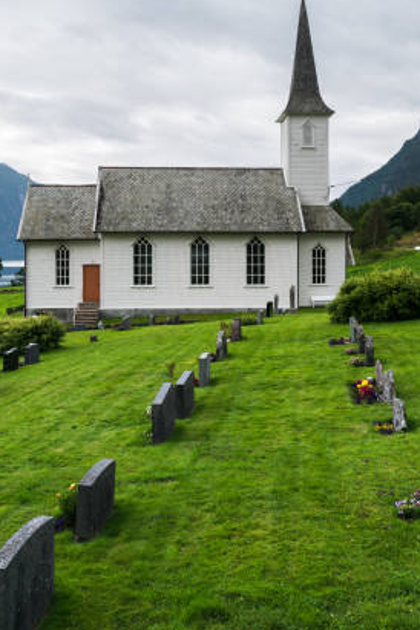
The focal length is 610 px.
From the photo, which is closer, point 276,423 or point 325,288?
point 276,423

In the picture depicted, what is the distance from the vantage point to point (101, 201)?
114ft

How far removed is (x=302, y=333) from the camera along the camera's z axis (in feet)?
71.3

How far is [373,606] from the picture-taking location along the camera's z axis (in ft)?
18.9

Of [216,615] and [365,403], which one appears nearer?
[216,615]

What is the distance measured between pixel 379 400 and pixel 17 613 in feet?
28.3

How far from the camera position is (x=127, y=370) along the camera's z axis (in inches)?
707

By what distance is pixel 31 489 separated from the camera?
29.8ft

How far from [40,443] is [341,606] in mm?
7054

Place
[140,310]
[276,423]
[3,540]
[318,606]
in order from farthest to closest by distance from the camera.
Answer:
[140,310], [276,423], [3,540], [318,606]

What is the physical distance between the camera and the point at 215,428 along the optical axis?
38.2ft

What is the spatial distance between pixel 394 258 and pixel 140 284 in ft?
131

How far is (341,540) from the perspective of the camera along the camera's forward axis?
695 centimetres

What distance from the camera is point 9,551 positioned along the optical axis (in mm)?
5688

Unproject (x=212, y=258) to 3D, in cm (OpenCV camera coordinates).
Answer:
(13, -325, 3461)

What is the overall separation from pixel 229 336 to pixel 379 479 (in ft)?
46.4

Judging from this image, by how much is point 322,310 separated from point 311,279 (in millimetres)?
2558

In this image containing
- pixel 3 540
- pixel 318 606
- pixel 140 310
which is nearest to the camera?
pixel 318 606

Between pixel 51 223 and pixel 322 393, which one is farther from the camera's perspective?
pixel 51 223

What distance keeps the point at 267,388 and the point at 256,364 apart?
2.85 meters

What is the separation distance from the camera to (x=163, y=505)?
8.23 metres

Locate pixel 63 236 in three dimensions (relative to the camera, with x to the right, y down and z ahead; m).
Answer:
(-8.47, -4.53, 34.82)

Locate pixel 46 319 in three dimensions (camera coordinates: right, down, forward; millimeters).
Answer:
(-6439, 164, 24013)
